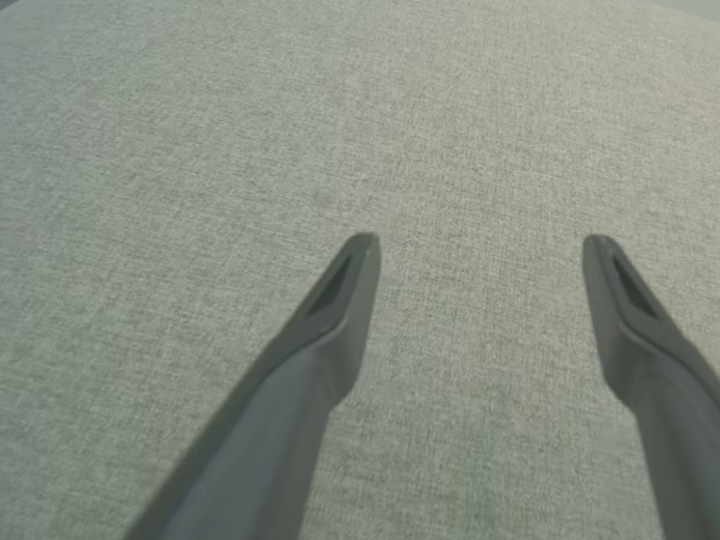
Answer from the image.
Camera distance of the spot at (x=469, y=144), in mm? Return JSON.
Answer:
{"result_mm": 210}
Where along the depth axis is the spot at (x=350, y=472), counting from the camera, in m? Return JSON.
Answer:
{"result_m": 0.144}
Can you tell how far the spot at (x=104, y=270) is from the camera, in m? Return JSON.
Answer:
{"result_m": 0.174}
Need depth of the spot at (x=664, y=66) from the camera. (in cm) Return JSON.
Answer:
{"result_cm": 26.6}
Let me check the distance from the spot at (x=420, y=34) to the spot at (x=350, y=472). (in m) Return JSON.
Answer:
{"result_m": 0.222}
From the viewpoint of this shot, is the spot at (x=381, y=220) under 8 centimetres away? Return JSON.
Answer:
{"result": false}
